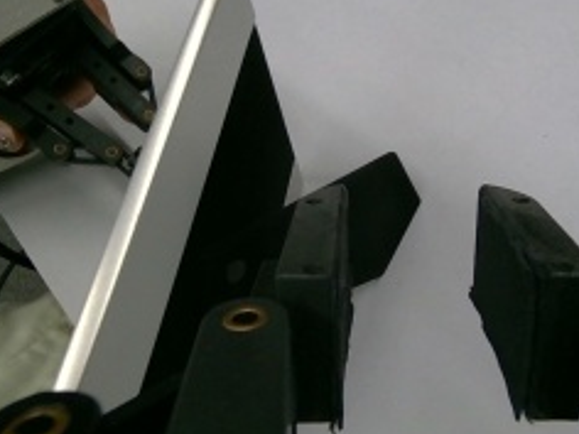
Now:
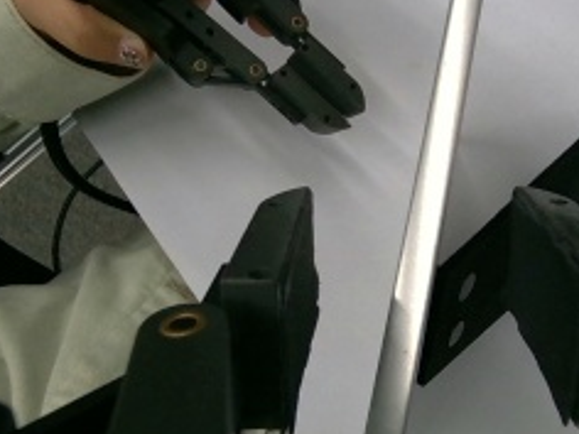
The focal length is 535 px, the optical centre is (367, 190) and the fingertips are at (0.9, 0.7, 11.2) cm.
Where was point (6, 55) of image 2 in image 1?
out of view
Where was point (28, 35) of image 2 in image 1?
out of view
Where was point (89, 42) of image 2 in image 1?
out of view
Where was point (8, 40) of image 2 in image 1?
out of view
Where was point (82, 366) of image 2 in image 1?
out of view
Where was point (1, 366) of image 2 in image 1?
out of view
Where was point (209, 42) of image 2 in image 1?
[68, 130]
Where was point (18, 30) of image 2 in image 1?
out of view
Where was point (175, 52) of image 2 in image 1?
[35, 138]
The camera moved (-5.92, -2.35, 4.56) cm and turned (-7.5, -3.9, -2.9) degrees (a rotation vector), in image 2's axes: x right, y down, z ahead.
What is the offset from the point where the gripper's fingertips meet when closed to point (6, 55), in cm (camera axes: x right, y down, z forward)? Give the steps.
Same point in image 1: out of view, so can't triangulate
Depth by eye: about 25.9 cm
Right of the camera: about -17.7 cm
Down from the camera: about -6.7 cm
From the fingertips = (right, down, depth) - fingertips = (-17.7, -6.7, 25.9) - (0.9, 0.7, 11.2) = (-18.6, -7.4, 14.7) cm
Is that point where the fingertips would close? no
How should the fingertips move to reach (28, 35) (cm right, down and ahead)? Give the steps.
Same point in image 1: out of view, so can't triangulate
Depth by eye: about 25.1 cm
Right of the camera: about -16.1 cm
Down from the camera: about -7.4 cm
From the fingertips = (right, down, depth) - fingertips = (-16.1, -7.4, 25.1) - (0.9, 0.7, 11.2) = (-17.0, -8.1, 13.9) cm
Is that point where the fingertips would close? no
